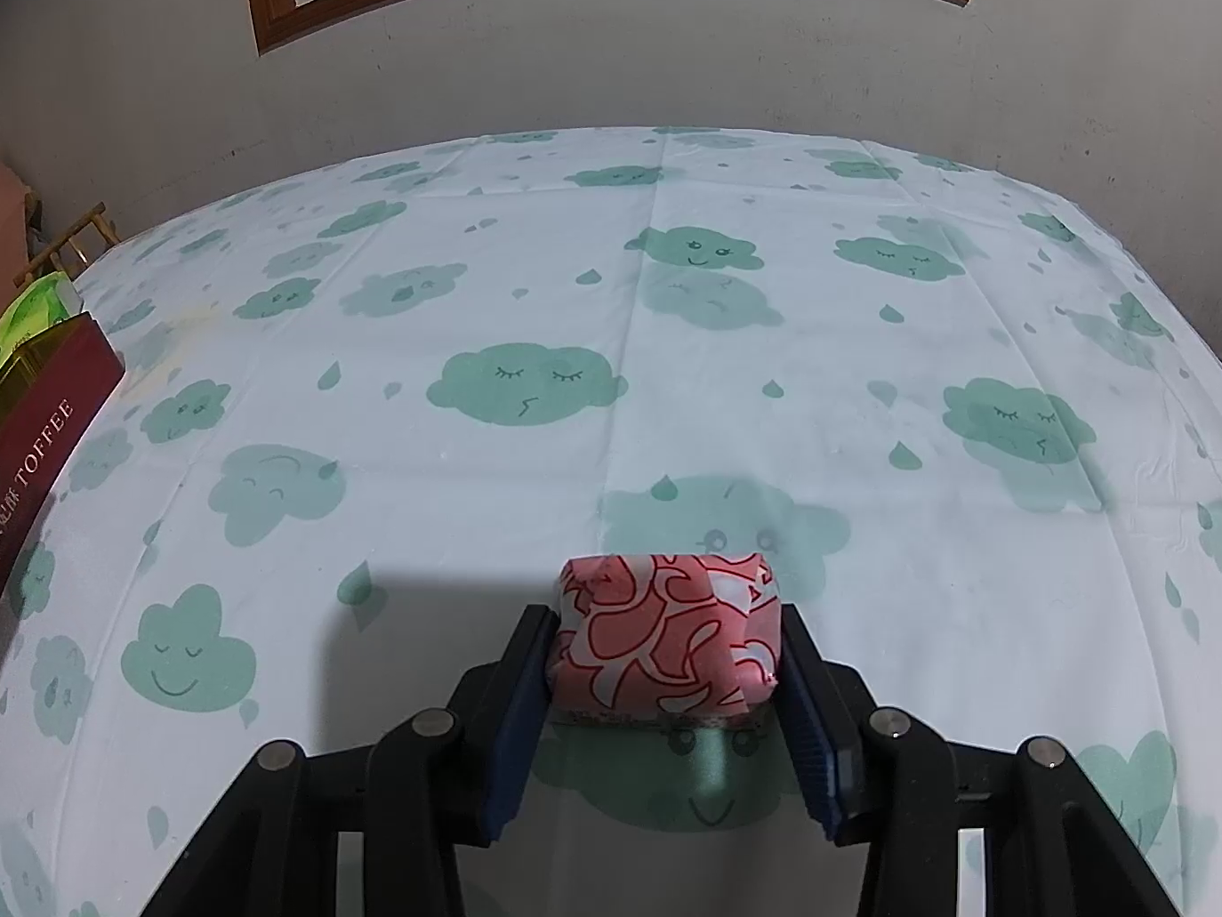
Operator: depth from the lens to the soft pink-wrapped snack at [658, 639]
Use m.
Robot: About 0.099 m from the camera.
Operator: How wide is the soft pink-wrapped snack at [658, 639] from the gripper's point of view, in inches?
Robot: 1.7 in wide.
